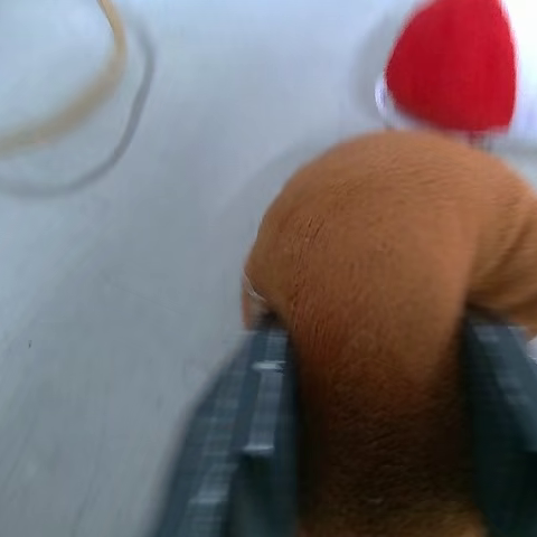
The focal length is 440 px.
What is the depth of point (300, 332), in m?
0.07
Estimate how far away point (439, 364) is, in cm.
7.3
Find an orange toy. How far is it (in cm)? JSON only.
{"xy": [404, 229], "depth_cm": 7.7}
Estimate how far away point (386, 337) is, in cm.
7.1
